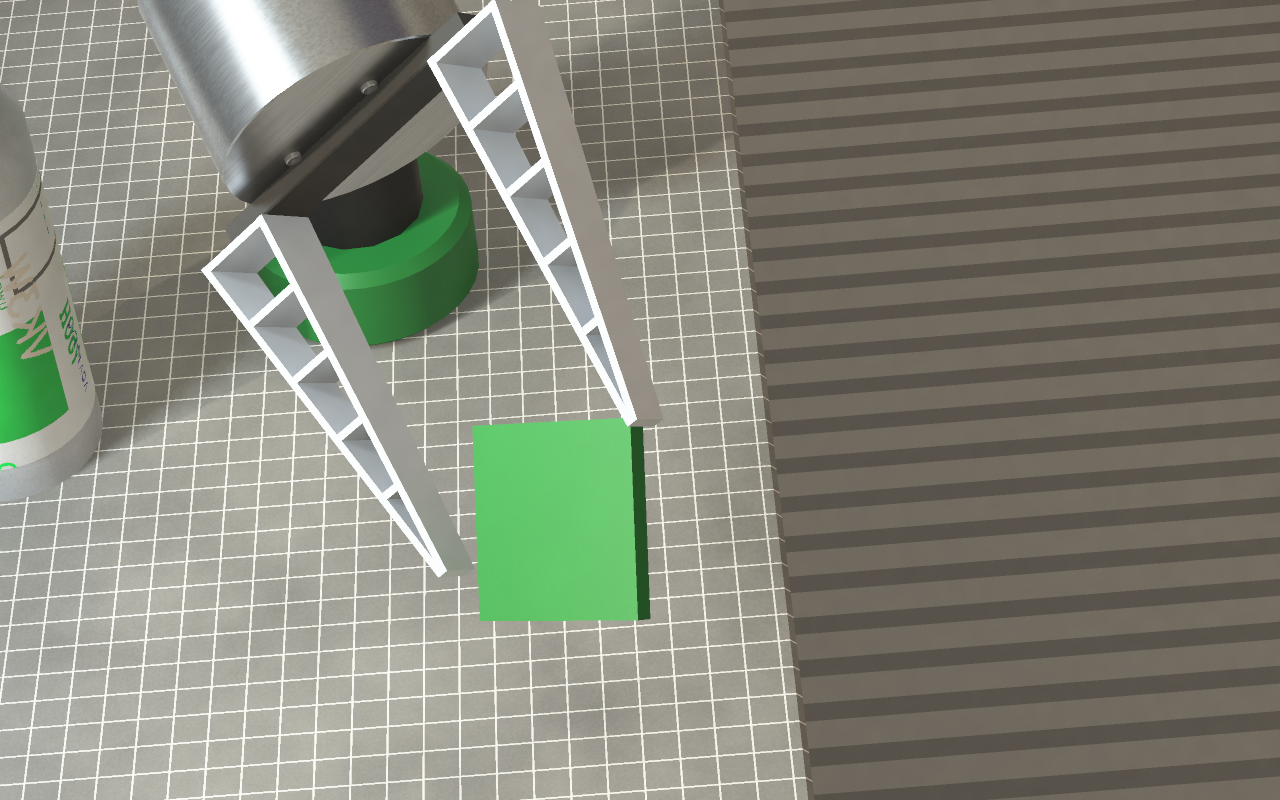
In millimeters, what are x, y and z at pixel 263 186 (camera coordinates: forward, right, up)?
(887, -108, 61)

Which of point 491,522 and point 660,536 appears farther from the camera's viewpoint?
point 660,536

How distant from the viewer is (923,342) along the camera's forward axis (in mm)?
2289

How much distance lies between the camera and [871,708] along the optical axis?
203.5 centimetres

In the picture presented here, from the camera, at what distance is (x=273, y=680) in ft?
3.311

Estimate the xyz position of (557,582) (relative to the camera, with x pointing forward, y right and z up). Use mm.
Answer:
(835, -22, -49)

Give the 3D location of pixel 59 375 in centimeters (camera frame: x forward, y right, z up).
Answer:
(105.9, -19.9, 0.8)

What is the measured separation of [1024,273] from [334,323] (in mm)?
1505

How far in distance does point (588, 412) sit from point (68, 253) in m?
0.224

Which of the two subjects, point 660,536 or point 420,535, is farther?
point 660,536

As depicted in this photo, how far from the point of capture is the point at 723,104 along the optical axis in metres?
1.214

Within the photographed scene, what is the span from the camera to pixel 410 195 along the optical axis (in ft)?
3.647

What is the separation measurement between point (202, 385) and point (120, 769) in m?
0.179

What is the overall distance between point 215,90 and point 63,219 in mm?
348

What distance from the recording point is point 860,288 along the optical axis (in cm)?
233.8

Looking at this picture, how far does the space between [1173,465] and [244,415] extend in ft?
3.921

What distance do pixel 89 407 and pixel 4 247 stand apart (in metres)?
0.091

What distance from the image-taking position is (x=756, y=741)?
0.977 m

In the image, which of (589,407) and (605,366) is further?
(589,407)

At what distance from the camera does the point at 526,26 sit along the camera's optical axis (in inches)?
33.26

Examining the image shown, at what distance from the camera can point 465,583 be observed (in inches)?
40.75
